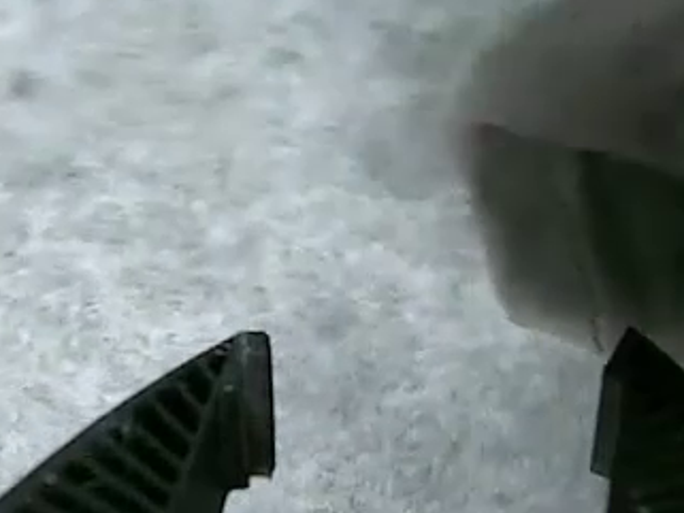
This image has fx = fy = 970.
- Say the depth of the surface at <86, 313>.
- Roughly 15.5 cm from the viewpoint.
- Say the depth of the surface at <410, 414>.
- Roughly 16.8 cm from the viewpoint.
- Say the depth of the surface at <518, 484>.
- Roughly 17.8 cm from the viewpoint.
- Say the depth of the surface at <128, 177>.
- Roughly 14.2 cm from the viewpoint.
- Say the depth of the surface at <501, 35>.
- Roughly 13.3 cm from the viewpoint.
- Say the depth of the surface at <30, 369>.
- Roughly 16.1 cm from the viewpoint.
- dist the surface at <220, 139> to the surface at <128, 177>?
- roughly 1.5 cm
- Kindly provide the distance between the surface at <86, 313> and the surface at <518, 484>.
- I get 8.2 cm.
